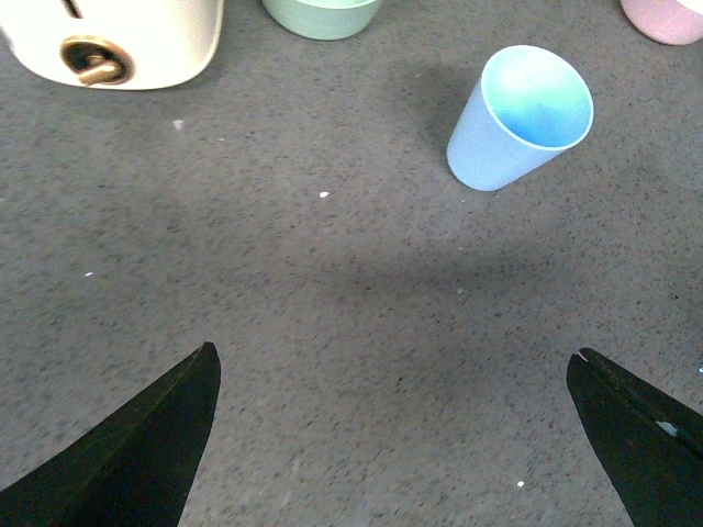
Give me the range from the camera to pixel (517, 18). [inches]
About 16.0 inches from the camera.
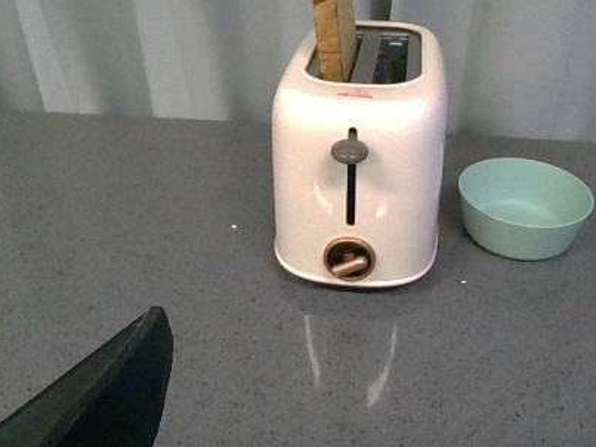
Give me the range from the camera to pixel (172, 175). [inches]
About 26.0 inches from the camera.
